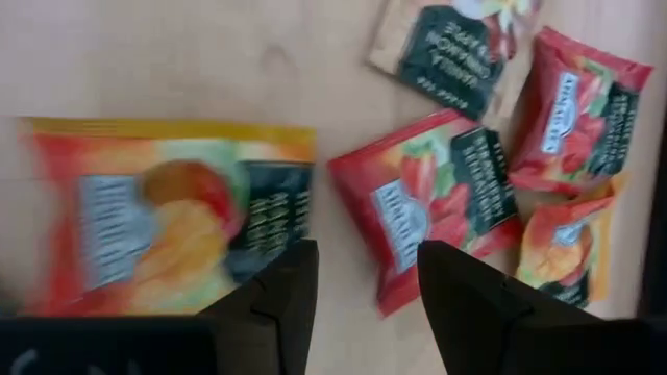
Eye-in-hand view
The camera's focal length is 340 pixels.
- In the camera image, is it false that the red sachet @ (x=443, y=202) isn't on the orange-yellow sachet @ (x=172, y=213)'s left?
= no
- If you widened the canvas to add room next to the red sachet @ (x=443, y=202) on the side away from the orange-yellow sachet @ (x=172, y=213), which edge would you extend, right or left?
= right
